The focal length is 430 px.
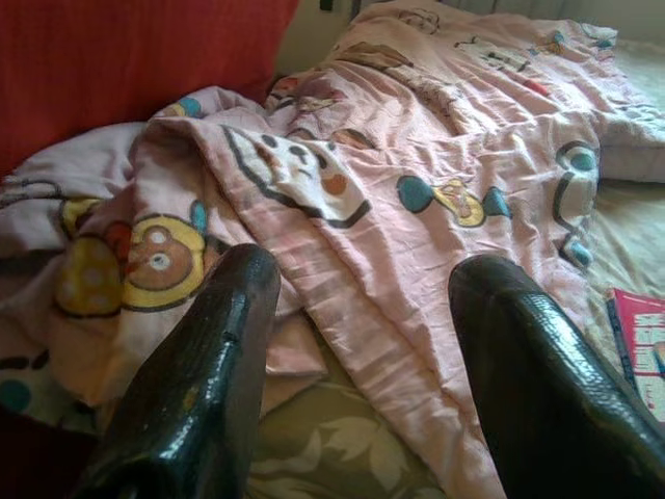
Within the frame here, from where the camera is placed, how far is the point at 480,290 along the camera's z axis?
85 millimetres

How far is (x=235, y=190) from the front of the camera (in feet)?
1.156

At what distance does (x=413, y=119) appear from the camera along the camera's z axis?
67.1 cm

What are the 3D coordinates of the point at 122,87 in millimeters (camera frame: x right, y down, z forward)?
(-222, -172, 436)

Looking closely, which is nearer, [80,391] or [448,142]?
[80,391]

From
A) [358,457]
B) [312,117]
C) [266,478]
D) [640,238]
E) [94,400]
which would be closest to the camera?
[94,400]

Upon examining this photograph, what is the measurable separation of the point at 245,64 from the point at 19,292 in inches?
18.41

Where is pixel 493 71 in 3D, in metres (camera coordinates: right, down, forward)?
(0.353, -0.394, 0.905)

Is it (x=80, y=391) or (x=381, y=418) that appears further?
(x=381, y=418)

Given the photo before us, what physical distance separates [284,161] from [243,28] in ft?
0.951

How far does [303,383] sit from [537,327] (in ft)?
0.974

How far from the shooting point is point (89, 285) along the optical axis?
1.031 ft

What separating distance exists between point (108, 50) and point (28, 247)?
0.636 feet

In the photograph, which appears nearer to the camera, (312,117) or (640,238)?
(640,238)

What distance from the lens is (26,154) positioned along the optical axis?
374mm

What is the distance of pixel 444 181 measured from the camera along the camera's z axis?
507 mm

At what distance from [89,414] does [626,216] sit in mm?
681

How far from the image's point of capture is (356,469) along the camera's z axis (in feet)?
1.111

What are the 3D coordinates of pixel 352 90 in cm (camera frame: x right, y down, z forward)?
(3.6, -28.2, 73.3)

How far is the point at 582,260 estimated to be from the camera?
46.3 cm

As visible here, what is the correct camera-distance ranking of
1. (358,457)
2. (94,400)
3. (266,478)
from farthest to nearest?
(266,478)
(358,457)
(94,400)

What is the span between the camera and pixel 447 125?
0.679 m

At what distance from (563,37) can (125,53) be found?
1133mm
